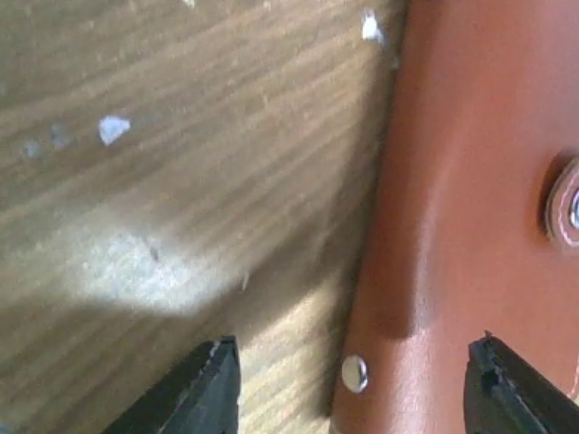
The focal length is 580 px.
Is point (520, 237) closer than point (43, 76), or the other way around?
point (43, 76)

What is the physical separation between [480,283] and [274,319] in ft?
0.130

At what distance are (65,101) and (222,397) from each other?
0.049m

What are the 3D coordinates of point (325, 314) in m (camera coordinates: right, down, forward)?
(0.007, 0.019, 0.114)

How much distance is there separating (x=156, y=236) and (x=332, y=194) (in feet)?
0.112

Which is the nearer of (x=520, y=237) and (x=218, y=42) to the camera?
(x=218, y=42)

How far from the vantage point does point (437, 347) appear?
0.109 metres

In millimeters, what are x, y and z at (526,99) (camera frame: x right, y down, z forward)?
(45, -22, 105)

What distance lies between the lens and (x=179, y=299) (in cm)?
9.3

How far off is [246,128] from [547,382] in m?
0.056

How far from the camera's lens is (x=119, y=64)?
7.7 cm

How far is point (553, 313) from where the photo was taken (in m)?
0.131

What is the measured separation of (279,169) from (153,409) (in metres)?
0.042

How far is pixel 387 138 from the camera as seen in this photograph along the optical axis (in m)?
0.107

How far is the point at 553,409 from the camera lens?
0.219 ft

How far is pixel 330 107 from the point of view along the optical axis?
10.1 cm

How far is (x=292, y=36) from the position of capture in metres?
0.092

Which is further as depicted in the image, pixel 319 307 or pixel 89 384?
pixel 319 307

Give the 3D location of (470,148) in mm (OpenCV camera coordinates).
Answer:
(32, -12, 99)

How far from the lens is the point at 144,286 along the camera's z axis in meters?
0.089
